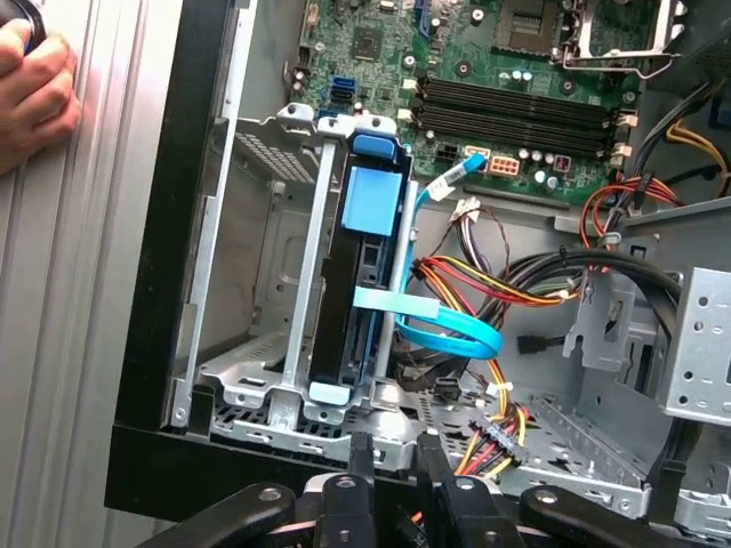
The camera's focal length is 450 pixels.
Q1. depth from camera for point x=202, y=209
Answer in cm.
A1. 18.0 cm

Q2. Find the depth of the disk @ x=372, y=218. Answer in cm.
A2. 18.7 cm

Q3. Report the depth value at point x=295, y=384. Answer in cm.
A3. 19.4 cm

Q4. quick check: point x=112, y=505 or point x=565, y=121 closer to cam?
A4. Point x=112, y=505

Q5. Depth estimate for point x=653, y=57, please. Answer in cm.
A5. 29.2 cm

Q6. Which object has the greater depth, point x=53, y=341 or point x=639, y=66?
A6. Point x=53, y=341

